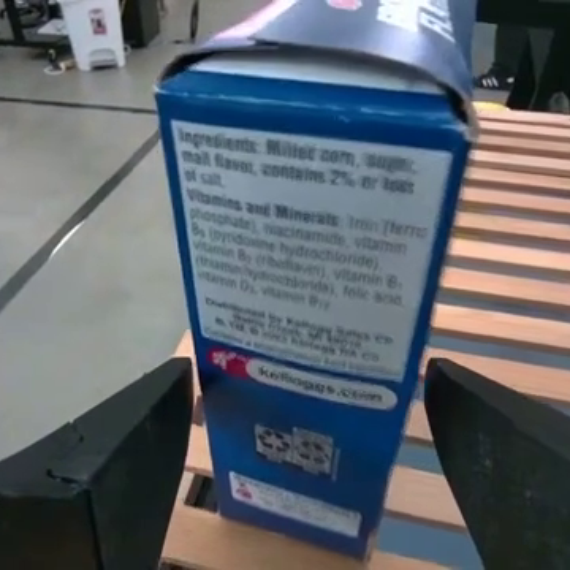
To line the gripper up with the blue box near (317,116) in its own frame, it must move 5.4 cm up.
